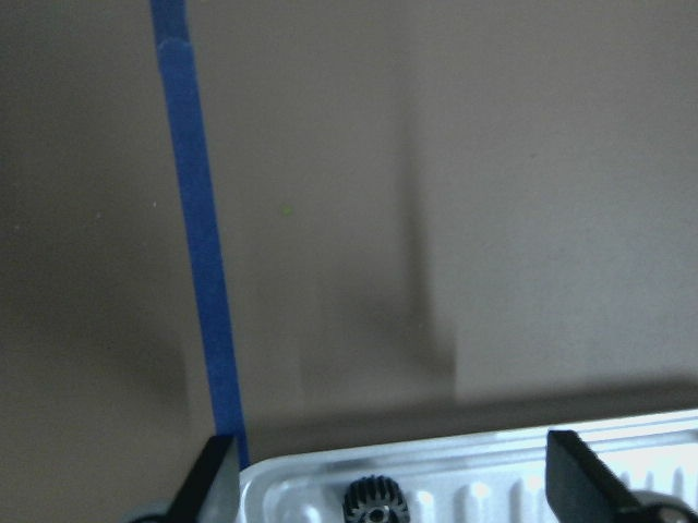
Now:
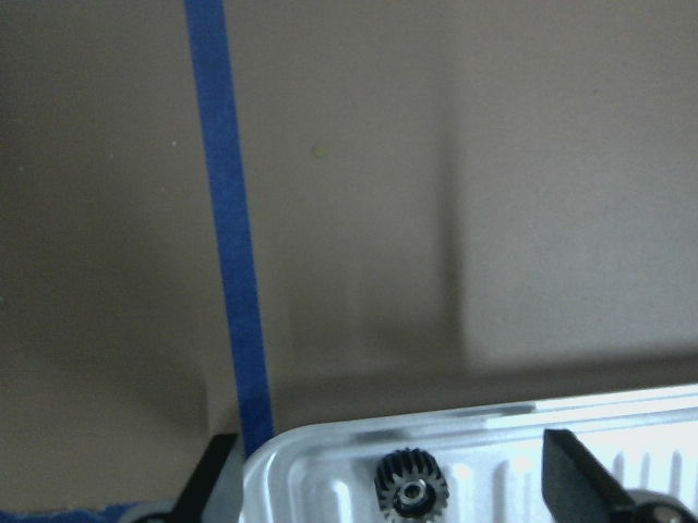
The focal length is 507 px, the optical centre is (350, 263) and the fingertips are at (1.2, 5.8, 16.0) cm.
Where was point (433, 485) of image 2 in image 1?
[395, 510]
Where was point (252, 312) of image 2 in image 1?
[227, 352]
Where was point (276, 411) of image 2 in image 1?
[251, 444]
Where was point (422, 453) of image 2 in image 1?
[386, 480]
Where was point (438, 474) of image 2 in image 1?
[399, 500]
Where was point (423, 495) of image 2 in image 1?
[387, 519]
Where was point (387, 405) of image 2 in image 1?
[355, 438]
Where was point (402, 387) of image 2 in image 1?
[369, 420]
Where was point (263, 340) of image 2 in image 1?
[238, 377]
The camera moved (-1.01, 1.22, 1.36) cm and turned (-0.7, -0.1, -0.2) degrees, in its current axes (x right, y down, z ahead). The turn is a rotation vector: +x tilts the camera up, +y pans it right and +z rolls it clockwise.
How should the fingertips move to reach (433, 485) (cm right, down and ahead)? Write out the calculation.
Same point in image 1: (395, 510)
Lens distortion: small
Without the rotation = (395, 510) rotated by (0.7, 0.1, 0.2) degrees = (395, 503)
Disparity in x = 395 − 433 = -38 px
Pixels from centre = 395 − 350 = 45 px
Depth = (focal length × move right − pixels from centre × move ahead) / disparity = (507 × (-1.01) − 45 × 1.36) / (-38) = (-512.07 − 61.2) / (-38) = -573.27 / (-38) = 15.1 cm
Right of the camera = (x − centre x) × depth / focal length = (433 − 350) × 15.1 / 507 = 2.5 cm
Down from the camera = (y − centre y) × depth / focal length = (485 − 263) × 15.1 / 507 = 6.6 cm
From the fingertips = (right, down, depth) − fingertips = (2.5, 6.6, 15.1) − (1.2, 5.8, 16.0) = (1.3, 0.8, -0.9) cm
Between the fingers? yes
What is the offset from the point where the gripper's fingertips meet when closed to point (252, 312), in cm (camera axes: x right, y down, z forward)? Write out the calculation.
Same point in image 1: (227, 352)
Lens distortion: small
Without the rotation = (227, 352) rotated by (0.7, 0.1, 0.2) degrees = (228, 345)
Disparity in y = 345 − 312 = 33 px
Pixels from centre = 345 − 263 = 82 px
Depth = (focal length × move down − pixels from centre × move ahead) / disparity = (507 × 1.22 − 82 × 1.36) / 33 = (618.54 − 111.52) / 33 = 507.02 / 33 = 15.4 cm
Right of the camera = (x − centre x) × depth / focal length = (252 − 350) × 15.4 / 507 = -3.0 cm
Down from the camera = (y − centre y) × depth / focal length = (312 − 263) × 15.4 / 507 = 1.5 cm
From the fingertips = (right, down, depth) − fingertips = (-3.0, 1.5, 15.4) − (1.2, 5.8, 16.0) = (-4.2, -4.3, -0.6) cm
Between the fingers? no
